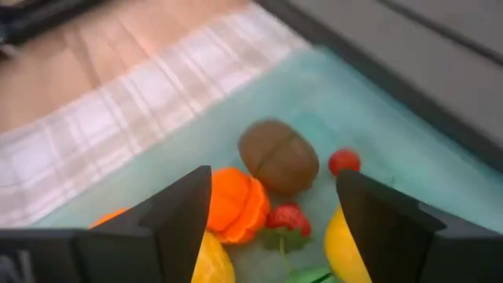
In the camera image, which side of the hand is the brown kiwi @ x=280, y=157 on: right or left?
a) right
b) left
a
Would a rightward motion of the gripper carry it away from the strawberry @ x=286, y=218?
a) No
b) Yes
a
